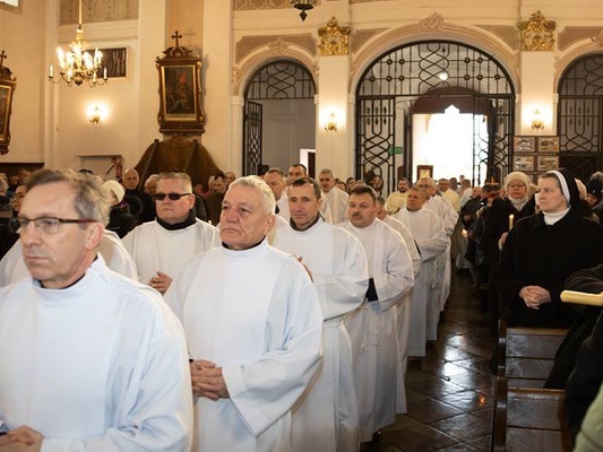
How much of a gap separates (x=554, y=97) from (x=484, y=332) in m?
7.71

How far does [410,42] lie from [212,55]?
4.75m

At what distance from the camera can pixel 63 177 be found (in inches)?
100

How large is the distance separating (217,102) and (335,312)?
1317 cm

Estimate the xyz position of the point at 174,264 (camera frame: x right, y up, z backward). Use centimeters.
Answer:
(-91, -28, -522)

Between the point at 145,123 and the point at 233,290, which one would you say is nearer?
the point at 233,290

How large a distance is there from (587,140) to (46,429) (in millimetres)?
15175

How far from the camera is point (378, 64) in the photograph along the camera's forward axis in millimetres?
18936

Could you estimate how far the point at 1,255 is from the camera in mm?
5840

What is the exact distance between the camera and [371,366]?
5.78 metres

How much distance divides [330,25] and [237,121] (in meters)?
3.21

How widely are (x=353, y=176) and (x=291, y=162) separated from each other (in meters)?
6.63

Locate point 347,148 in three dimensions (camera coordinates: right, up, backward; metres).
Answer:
(1.07, 1.79, -16.46)

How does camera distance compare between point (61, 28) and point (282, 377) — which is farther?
point (61, 28)

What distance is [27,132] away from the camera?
19.0m

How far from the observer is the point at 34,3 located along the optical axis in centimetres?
1898

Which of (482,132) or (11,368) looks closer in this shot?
(11,368)

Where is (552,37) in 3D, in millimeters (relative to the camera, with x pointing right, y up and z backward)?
(5455, 4095, -15147)

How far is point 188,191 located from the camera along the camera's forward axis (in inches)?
207

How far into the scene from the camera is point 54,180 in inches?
99.6

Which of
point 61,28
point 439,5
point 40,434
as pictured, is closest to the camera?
point 40,434

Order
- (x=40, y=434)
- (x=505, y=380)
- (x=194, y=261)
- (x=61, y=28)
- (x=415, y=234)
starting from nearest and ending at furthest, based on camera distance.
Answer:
(x=40, y=434) → (x=505, y=380) → (x=194, y=261) → (x=415, y=234) → (x=61, y=28)

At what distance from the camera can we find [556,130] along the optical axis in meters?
15.4
